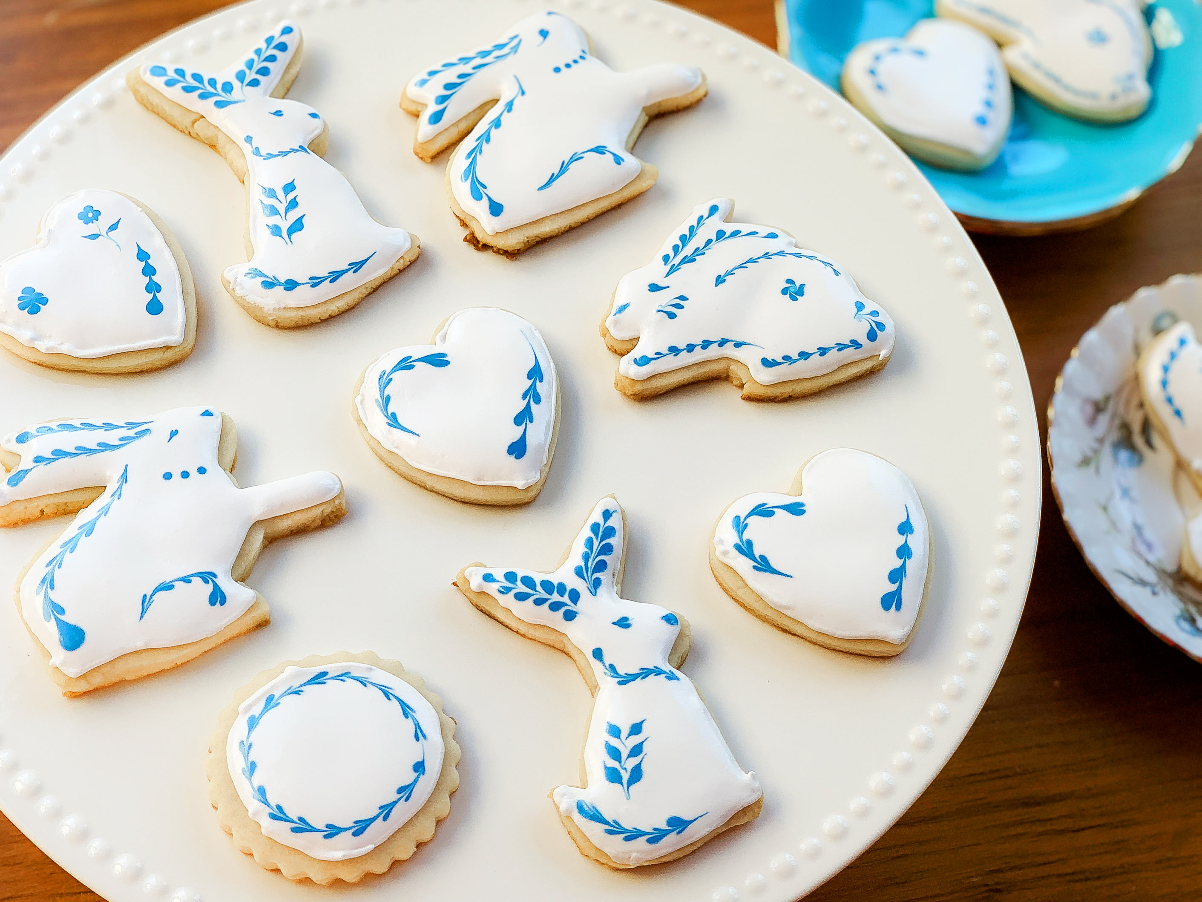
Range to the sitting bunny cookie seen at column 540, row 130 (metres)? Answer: 0.417 metres
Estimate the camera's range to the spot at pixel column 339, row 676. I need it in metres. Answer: 0.359 metres
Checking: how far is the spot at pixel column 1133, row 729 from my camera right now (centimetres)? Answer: 46.2 centimetres
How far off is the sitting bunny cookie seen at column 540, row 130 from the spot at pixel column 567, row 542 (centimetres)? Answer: 11.0 centimetres
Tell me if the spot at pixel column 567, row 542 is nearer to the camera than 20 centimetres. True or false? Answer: false
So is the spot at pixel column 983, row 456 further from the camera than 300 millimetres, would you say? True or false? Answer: true
